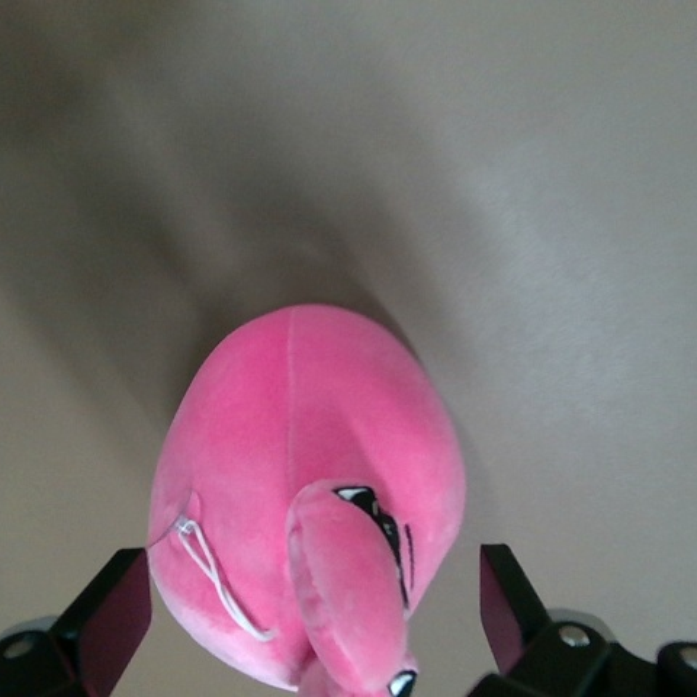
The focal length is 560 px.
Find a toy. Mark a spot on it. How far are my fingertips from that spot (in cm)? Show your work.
Where the fingertips would meet: at (315, 555), depth ≈ 16.4 cm
Toy: at (308, 492), depth ≈ 17.0 cm
Forward = object depth - fingertip depth = 17.0 - 16.4 = 0.6 cm
Right of the fingertips ≈ -0.2 cm
Down from the fingertips ≈ -1.7 cm
Distance = √(forward² + right² + down²) = √(0.6² + (-0.2)² + (-1.7)²) = 1.8 cm
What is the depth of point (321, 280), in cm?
31.6
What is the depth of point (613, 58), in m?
0.271
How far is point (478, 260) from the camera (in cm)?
30.1
